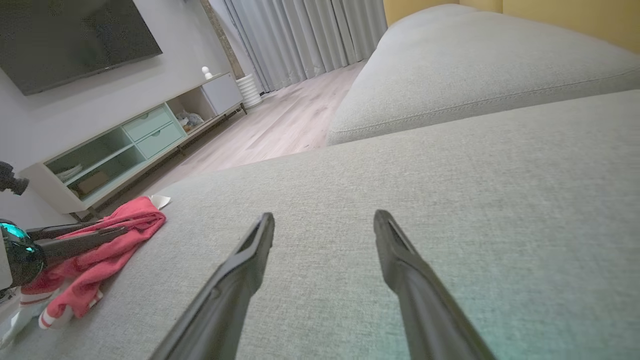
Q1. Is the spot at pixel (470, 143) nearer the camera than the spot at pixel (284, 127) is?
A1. Yes.

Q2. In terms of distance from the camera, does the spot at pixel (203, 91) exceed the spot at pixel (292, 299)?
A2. Yes.

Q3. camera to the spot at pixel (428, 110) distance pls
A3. Approximately 1.4 feet.

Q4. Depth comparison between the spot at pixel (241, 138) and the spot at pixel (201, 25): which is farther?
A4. The spot at pixel (201, 25).

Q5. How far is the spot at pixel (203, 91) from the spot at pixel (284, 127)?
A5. Approximately 3.6 feet.

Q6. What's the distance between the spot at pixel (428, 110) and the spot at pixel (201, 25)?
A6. Approximately 11.3 feet.

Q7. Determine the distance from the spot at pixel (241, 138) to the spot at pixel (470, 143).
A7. Approximately 7.0 feet.

